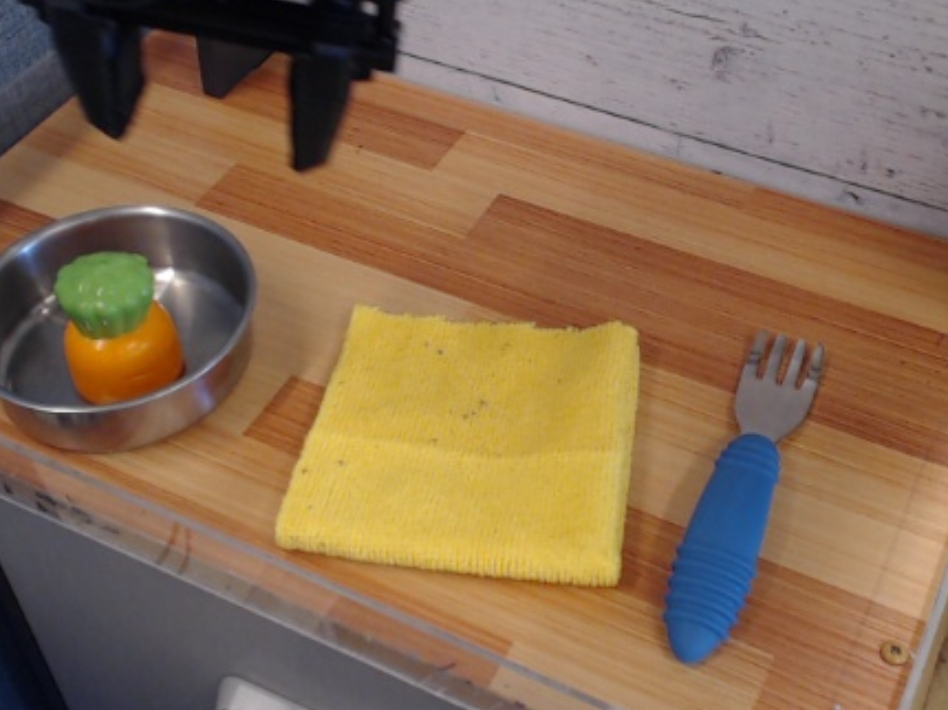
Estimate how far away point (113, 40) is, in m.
0.359
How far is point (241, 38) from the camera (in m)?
0.356
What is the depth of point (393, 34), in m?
0.354
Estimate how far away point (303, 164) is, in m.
0.381
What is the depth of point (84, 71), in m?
0.359
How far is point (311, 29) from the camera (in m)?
0.351
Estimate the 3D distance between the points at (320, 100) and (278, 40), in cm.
1.9
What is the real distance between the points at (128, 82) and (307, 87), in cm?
6.2
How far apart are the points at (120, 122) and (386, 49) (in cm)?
8.4
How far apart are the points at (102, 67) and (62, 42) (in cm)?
1.2
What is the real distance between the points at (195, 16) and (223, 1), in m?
0.009
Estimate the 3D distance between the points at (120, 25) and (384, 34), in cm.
7.3
